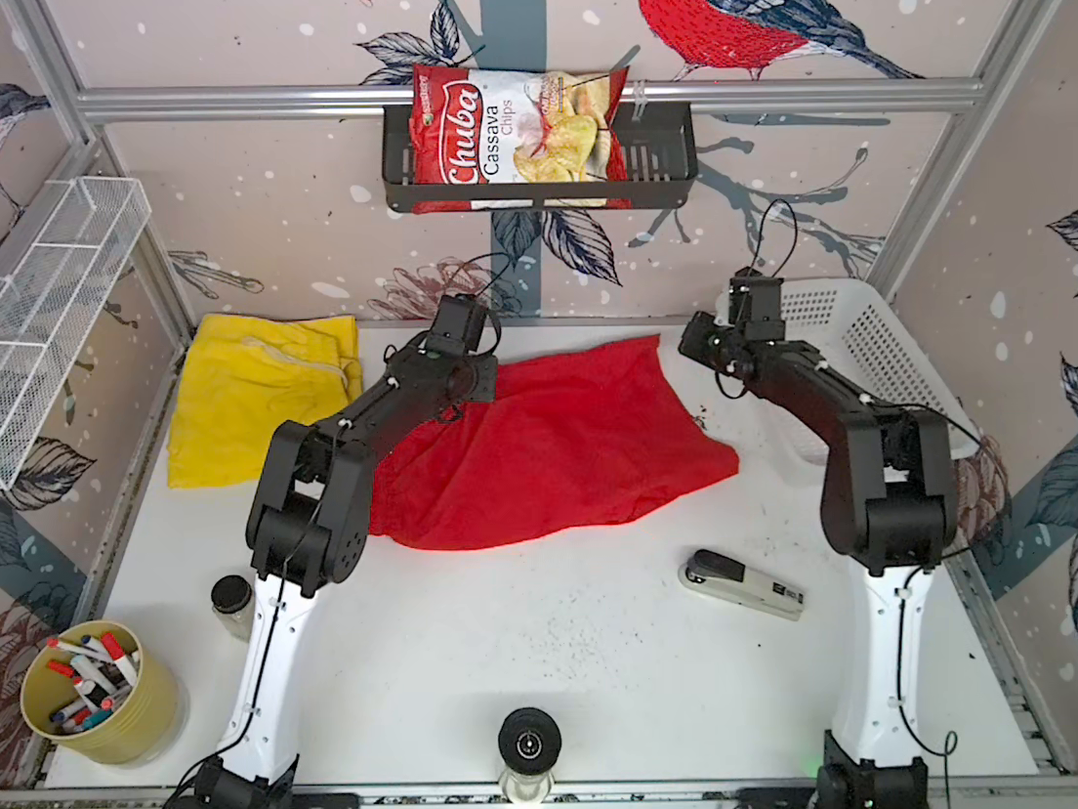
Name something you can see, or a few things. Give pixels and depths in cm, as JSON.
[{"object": "red chips bag", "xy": [467, 124], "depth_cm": 90.3}]
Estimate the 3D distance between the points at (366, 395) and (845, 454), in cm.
45.0
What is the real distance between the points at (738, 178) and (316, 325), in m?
0.724
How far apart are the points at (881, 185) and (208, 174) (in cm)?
103.2
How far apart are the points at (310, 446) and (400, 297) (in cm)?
65.8
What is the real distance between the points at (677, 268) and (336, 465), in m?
0.797
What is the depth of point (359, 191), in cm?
111.1
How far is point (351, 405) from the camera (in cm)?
69.3
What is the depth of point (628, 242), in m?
1.194
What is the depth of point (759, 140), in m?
1.048
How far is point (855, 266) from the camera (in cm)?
122.3
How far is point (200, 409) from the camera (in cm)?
108.1
